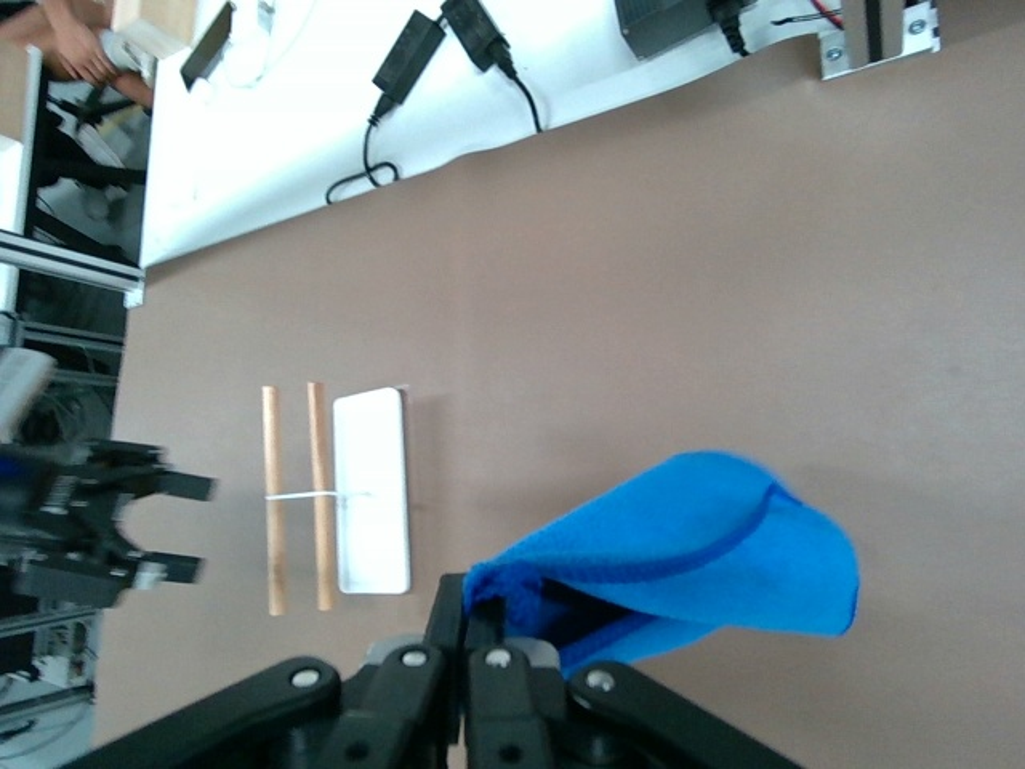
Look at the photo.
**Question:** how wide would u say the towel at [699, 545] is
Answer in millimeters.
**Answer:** 50

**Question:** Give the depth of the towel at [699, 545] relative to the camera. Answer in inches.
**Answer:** 6.5

